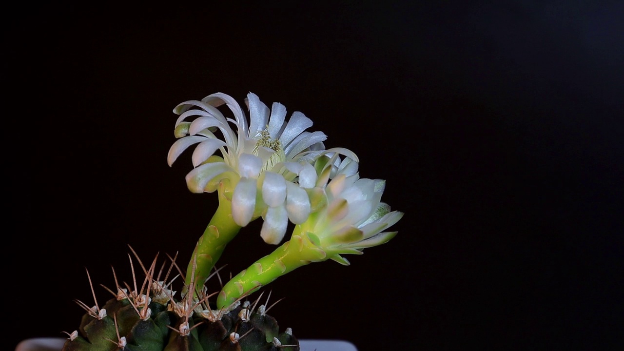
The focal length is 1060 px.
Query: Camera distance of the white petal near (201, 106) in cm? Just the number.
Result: 29.5
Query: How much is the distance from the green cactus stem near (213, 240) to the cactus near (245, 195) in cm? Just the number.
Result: 3.7
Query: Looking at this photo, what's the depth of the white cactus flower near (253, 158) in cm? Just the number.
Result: 27.8
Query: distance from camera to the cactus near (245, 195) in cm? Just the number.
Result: 27.0
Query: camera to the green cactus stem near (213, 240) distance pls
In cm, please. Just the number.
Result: 30.3
